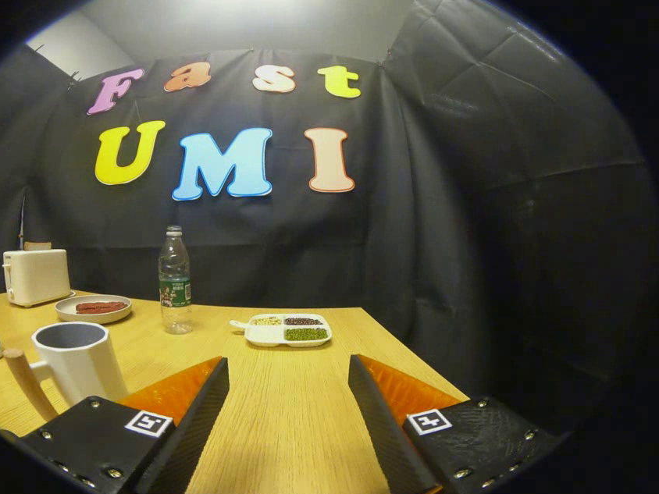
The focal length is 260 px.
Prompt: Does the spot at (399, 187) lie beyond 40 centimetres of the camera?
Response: yes

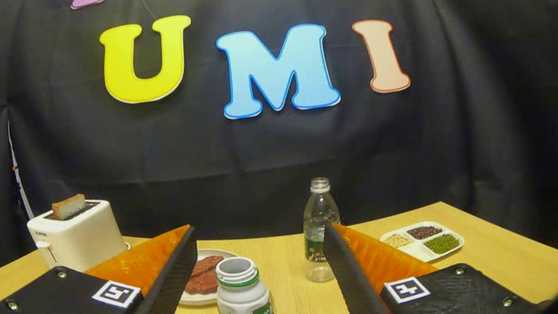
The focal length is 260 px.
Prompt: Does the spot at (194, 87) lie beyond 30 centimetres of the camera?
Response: yes

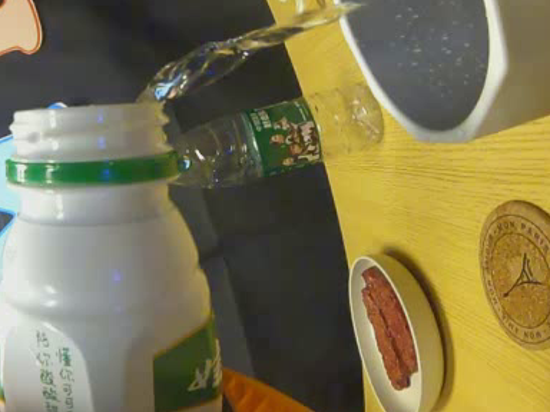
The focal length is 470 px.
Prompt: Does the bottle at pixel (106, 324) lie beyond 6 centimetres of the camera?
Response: yes

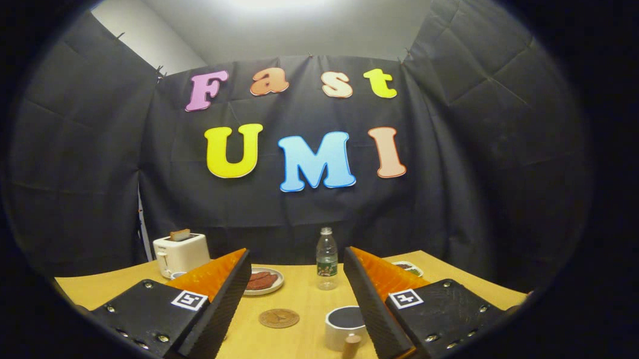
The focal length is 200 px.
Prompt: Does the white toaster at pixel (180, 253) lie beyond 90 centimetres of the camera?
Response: no

